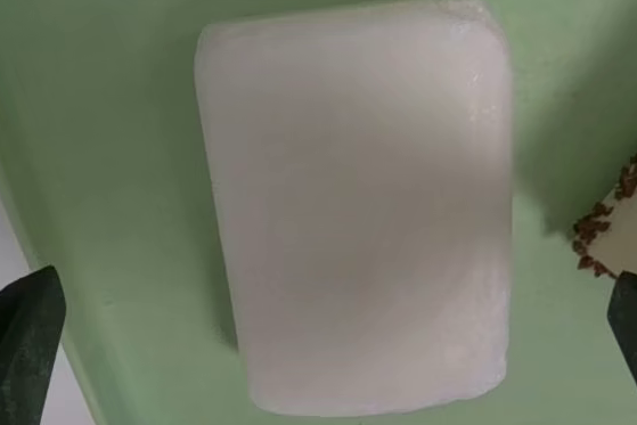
Which thirds line would the green tray at (103, 245) have to cross the centre of the frame to reach: left or right? -> right
If this photo were placed immediately to the left of another photo, would the green tray at (103, 245) be closer to the join than to this photo's outer edge? -> no
